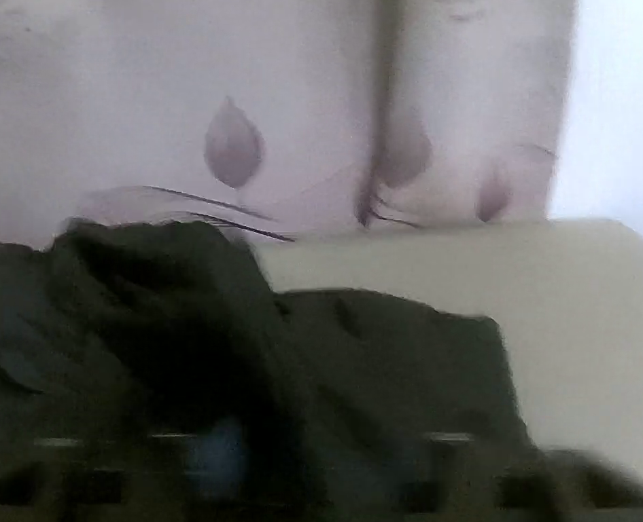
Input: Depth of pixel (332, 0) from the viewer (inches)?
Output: 14.9 inches.
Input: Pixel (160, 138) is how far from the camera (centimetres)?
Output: 40.8 centimetres.
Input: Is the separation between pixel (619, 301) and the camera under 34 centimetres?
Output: Nope.
